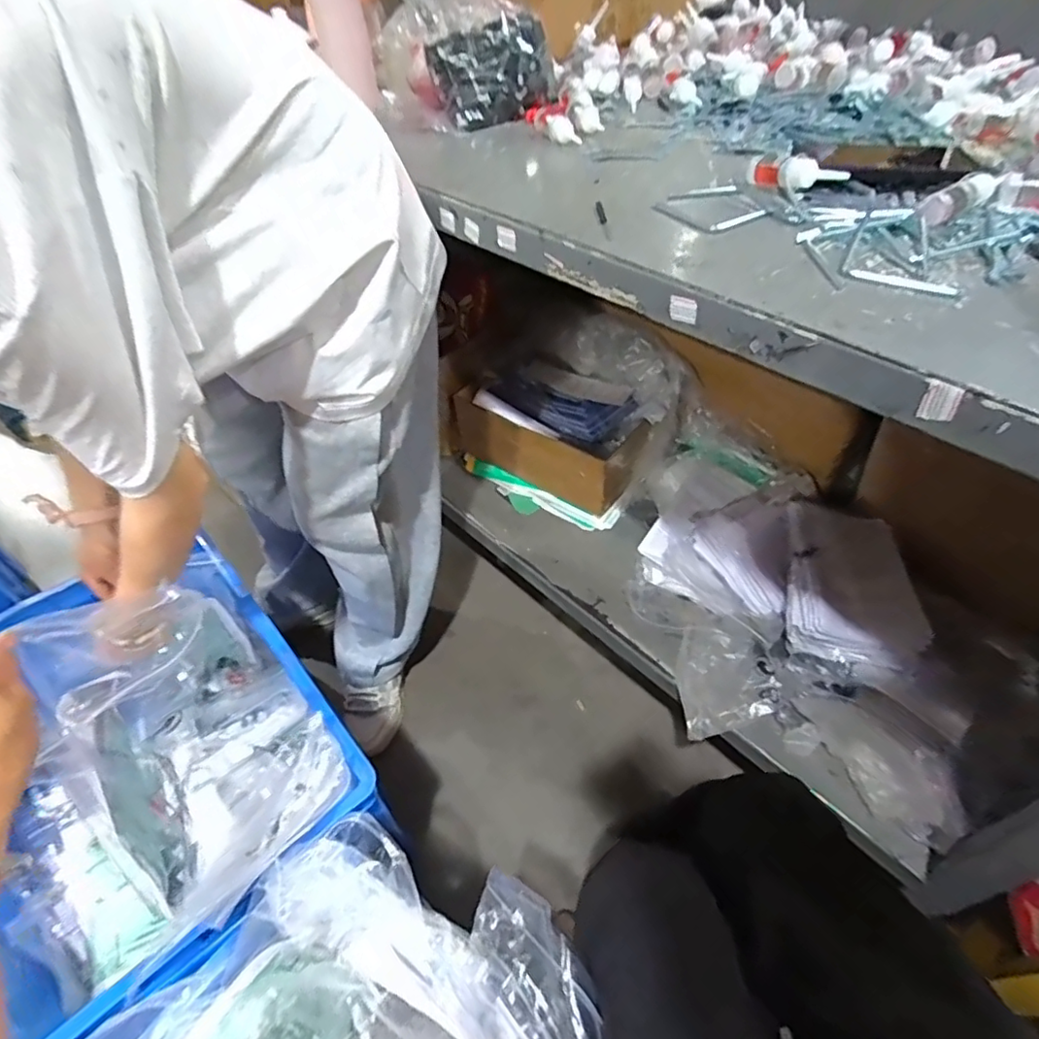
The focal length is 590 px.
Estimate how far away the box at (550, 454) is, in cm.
108.4
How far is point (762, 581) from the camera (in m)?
0.807
